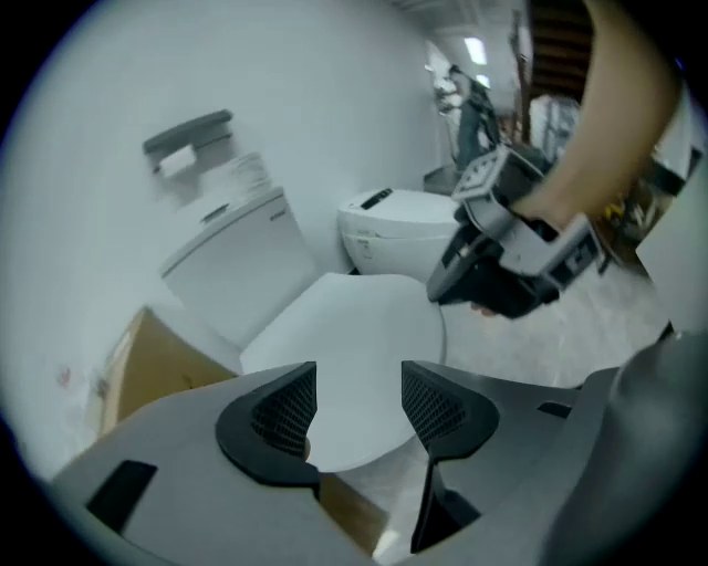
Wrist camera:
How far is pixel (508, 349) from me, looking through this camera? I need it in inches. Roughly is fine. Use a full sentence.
Relative to the camera, pixel (508, 349) sits at a depth of 21 in.

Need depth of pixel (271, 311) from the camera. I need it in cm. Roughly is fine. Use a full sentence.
Pixel (271, 311) is at a depth of 44 cm.

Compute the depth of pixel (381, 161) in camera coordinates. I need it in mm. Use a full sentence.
Measured from the camera, pixel (381, 161) is 1007 mm away.

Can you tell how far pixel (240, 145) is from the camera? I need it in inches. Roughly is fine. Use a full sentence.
The camera is separated from pixel (240, 145) by 17 in.

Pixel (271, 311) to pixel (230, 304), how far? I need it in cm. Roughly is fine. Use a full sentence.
The real-world distance between pixel (271, 311) and pixel (230, 304) is approximately 11 cm.

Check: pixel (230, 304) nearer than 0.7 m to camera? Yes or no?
yes

